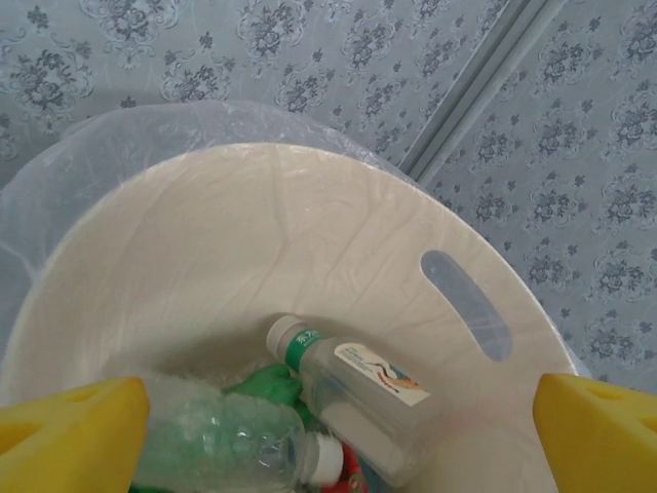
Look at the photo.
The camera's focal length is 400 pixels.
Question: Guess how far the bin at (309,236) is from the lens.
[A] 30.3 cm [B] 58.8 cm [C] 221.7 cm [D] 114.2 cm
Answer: A

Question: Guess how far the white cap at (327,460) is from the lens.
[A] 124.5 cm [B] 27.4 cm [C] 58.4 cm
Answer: B

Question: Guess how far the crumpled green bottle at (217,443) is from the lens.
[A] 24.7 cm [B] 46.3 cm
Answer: A

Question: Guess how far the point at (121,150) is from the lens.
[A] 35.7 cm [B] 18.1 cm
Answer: B

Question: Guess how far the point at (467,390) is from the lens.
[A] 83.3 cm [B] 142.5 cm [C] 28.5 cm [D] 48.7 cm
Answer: C

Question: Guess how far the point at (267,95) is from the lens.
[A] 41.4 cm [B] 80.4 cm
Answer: A

